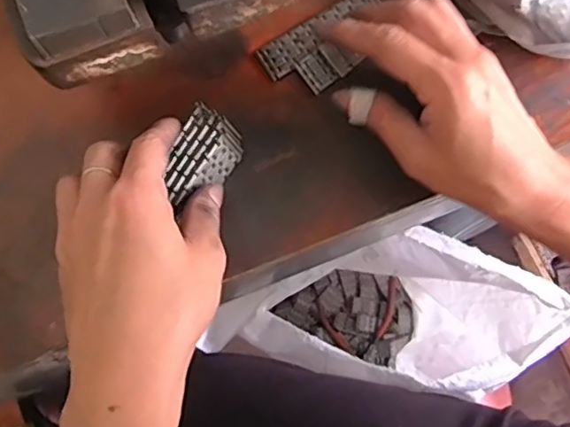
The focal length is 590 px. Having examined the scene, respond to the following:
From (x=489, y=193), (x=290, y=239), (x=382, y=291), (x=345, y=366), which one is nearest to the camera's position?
(x=489, y=193)

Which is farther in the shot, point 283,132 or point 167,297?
point 283,132

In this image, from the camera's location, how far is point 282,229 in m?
0.321

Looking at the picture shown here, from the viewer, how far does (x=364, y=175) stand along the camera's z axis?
32.8cm

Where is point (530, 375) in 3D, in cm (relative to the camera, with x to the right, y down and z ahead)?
(42.2, 27.7, 101.5)

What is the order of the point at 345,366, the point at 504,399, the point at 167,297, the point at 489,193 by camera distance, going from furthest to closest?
the point at 504,399 > the point at 345,366 > the point at 489,193 > the point at 167,297

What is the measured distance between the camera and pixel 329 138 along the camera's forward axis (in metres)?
0.332

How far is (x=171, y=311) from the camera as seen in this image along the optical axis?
23.9 centimetres

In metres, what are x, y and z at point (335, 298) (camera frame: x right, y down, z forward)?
(0.069, 0.116, 0.809)

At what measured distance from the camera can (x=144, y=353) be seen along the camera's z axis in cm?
23.0

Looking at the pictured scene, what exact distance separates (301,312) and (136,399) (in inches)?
23.29

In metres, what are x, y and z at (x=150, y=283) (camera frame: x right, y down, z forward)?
(-0.053, 0.028, 0.238)

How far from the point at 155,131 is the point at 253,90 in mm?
76

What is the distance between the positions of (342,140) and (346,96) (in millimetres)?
32

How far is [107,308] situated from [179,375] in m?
0.038

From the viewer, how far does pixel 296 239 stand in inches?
12.60

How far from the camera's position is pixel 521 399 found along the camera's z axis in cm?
100.9

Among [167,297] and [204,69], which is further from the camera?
[204,69]

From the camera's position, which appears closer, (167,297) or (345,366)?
(167,297)

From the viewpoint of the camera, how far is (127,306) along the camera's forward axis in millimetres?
231

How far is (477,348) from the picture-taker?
63.3cm

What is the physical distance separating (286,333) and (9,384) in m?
0.256
